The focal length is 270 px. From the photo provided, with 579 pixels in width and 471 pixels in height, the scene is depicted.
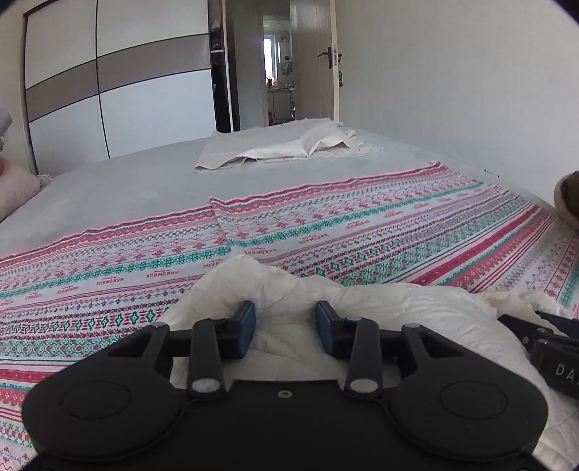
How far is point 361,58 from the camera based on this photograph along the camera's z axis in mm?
1469

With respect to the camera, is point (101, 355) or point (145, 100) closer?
point (101, 355)

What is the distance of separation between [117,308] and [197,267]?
0.338ft

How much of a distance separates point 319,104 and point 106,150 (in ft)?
5.652

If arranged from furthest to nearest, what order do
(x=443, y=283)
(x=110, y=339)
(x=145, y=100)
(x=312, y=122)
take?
1. (x=145, y=100)
2. (x=312, y=122)
3. (x=443, y=283)
4. (x=110, y=339)

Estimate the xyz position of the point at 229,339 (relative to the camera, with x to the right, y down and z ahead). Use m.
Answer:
(-0.021, 0.037, 0.100)

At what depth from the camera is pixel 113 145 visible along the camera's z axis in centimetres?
156.0

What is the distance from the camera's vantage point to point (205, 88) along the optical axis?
1609 mm

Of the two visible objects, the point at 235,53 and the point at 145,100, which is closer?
the point at 145,100

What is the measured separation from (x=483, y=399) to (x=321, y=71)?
2.309m

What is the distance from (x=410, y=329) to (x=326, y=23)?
226.4cm

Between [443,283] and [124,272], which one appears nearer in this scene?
[443,283]

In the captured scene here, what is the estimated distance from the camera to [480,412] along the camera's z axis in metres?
0.040

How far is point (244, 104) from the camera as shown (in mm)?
3169

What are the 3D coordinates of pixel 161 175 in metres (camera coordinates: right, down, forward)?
(-0.331, -0.192, 0.662)

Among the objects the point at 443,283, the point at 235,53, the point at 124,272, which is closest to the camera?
the point at 443,283

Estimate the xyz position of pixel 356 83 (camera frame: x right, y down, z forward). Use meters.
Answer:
(0.518, -1.150, 1.614)

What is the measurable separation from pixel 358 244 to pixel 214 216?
224mm

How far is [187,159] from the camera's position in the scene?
0.789 m

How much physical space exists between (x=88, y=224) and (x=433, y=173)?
78.3 centimetres

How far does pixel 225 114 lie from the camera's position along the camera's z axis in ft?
5.905

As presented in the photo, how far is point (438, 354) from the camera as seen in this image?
0.078m

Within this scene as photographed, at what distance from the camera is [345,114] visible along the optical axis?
1847 millimetres
